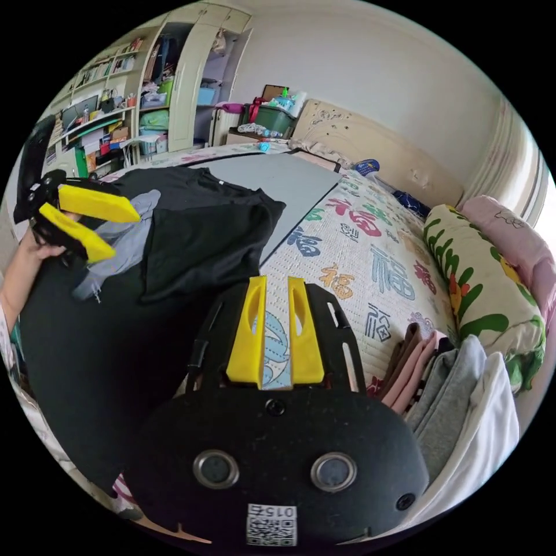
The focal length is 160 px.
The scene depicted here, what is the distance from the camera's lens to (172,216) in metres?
0.280

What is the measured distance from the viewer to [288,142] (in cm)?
142.7

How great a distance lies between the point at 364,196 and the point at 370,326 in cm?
87.4

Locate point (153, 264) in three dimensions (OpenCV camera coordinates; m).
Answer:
(-0.192, -0.025, 0.207)

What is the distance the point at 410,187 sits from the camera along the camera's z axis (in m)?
1.379

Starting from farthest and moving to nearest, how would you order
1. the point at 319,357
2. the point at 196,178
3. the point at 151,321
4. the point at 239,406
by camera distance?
the point at 196,178
the point at 151,321
the point at 319,357
the point at 239,406

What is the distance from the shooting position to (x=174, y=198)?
32.8cm

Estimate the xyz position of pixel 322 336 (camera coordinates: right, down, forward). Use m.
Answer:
(0.021, 0.027, 0.075)

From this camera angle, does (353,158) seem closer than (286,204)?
No

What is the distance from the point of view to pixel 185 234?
0.259 m

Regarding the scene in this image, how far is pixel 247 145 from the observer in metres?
1.055

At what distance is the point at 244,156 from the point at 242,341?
0.987 metres

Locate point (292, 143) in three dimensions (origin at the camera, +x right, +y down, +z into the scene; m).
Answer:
(0.149, -1.446, 1.364)

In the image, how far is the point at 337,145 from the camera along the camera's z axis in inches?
58.14

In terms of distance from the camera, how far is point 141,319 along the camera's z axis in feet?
0.541

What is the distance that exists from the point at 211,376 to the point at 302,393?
0.121 feet

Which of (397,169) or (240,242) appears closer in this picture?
(240,242)

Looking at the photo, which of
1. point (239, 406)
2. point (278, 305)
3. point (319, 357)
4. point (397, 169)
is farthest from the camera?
point (397, 169)

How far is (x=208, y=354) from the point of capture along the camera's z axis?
2.58 inches

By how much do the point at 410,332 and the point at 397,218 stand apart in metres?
0.857

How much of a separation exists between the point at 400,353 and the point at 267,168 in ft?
2.625

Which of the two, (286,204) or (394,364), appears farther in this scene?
(286,204)

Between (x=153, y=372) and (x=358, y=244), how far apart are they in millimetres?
504
